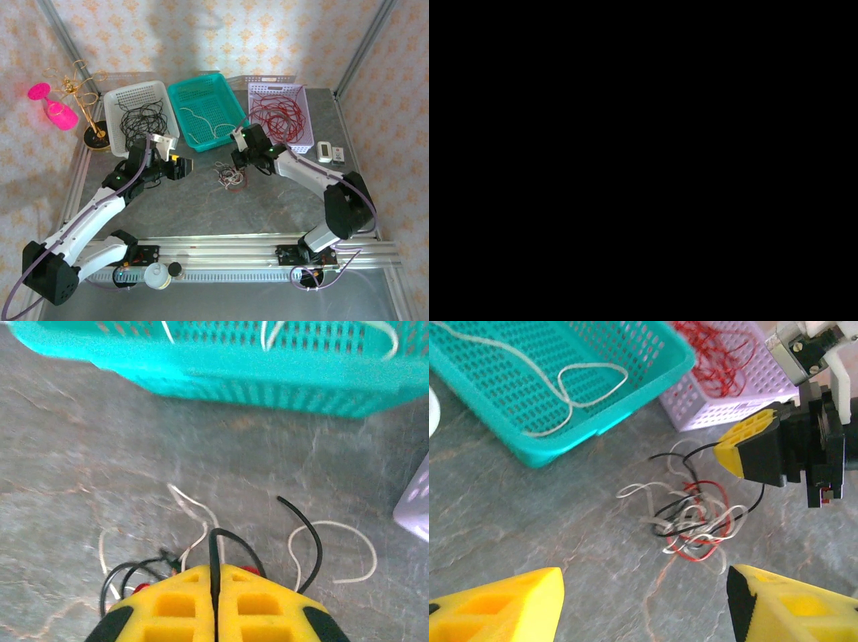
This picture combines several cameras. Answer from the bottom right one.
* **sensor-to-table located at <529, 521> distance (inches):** 10.5
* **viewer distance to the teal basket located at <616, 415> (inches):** 9.3
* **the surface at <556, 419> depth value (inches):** 12.9
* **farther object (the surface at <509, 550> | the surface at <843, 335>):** surface at <509, 550>
